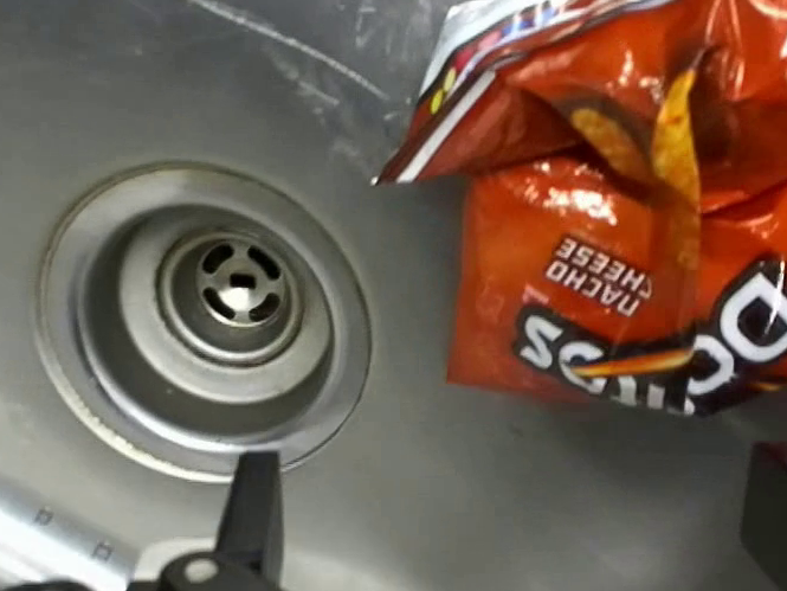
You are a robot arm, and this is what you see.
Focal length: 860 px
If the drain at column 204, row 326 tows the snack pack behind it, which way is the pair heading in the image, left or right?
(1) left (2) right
1

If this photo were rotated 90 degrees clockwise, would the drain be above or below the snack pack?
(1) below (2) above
2

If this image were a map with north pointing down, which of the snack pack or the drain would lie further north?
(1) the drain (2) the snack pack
1

